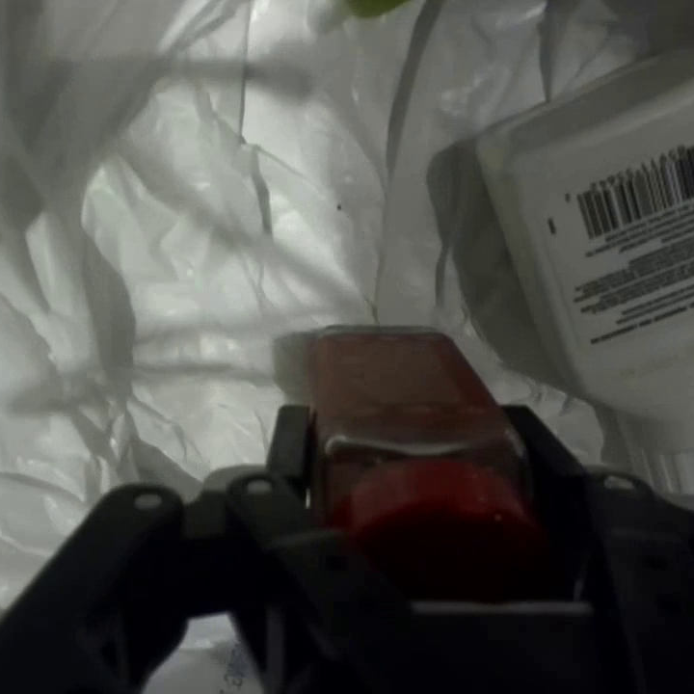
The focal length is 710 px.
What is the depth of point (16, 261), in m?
0.192
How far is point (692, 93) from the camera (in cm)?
15.1
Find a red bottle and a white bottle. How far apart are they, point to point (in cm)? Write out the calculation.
Red bottle: pixel (392, 370), depth ≈ 17.5 cm
White bottle: pixel (648, 222), depth ≈ 16.3 cm
Gap in the image plane ≈ 6.7 cm
Depth gap = 17.5 − 16.3 = 1.2 cm
Total distance = √(gap in the image plane² + depth gap²) = √(6.7² + 1.2²) = 6.8 cm
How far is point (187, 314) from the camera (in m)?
0.211
